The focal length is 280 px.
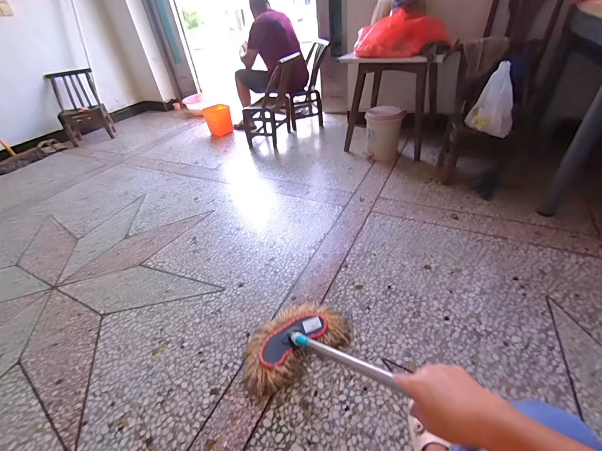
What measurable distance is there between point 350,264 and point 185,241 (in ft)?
2.820

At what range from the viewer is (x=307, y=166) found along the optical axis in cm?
208.5

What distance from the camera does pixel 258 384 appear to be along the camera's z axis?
2.787ft

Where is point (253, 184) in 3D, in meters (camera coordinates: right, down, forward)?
(-0.326, -0.278, 1.938)

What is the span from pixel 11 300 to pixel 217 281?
3.209 feet

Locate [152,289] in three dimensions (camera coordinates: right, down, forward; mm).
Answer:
(-647, 281, 1238)

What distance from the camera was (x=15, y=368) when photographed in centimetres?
102.4

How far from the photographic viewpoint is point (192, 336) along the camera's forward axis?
1031 mm

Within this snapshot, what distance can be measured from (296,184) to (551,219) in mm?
1335

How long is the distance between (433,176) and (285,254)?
1.062 m

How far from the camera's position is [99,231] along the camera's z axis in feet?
5.442

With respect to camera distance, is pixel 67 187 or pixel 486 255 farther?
pixel 67 187

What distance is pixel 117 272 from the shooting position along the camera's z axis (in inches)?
53.39

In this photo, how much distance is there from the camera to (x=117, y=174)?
2318 mm

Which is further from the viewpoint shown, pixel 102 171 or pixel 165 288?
pixel 102 171

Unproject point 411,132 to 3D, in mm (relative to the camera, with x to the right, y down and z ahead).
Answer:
(810, -679, 2074)

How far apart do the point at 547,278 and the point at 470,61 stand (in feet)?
3.706

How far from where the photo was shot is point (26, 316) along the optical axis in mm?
1212

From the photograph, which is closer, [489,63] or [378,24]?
[489,63]

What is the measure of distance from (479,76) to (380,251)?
0.963m

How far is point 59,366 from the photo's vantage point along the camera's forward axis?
1.005 meters

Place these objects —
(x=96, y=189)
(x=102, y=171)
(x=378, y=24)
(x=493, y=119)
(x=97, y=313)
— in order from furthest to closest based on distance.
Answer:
(x=102, y=171), (x=96, y=189), (x=378, y=24), (x=493, y=119), (x=97, y=313)

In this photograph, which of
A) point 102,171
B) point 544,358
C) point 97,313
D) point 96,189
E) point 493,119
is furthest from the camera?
point 102,171
